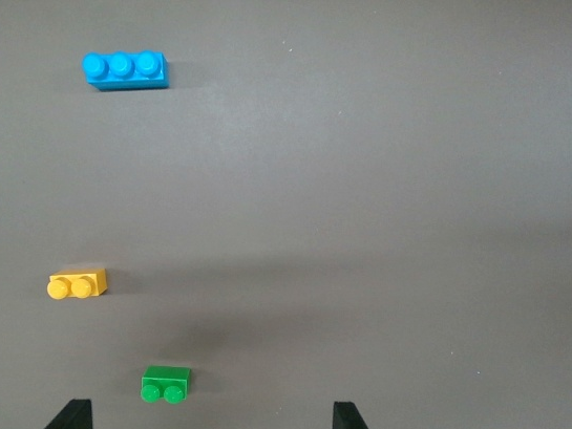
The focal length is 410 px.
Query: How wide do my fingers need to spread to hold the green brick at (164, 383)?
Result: Around 67 mm, I'd say.
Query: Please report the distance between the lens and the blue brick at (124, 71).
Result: Around 481 mm.
